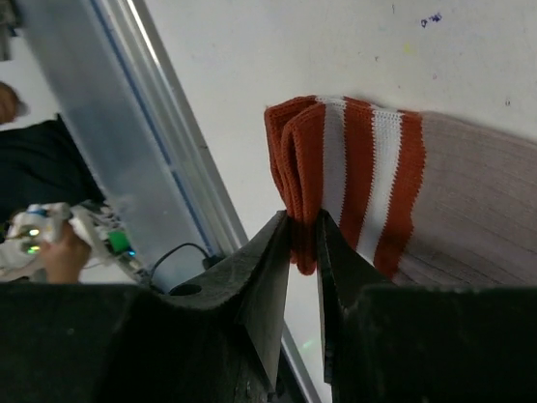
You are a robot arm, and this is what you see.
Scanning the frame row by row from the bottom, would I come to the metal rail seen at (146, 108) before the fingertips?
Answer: No.
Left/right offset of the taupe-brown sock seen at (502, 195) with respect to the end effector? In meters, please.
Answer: The arm's lateral step to align the jaws with the taupe-brown sock seen at (502, 195) is 0.058 m right.
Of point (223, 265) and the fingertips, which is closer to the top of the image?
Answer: The fingertips are closer to the top edge than point (223, 265).
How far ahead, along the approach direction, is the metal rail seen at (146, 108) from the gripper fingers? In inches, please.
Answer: The axial distance from the jaws to the metal rail seen at (146, 108) is 5.8 in.
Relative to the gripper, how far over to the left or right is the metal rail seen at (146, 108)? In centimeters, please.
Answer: In the left-right direction, the metal rail seen at (146, 108) is displaced from the claw by 13.0 cm left.
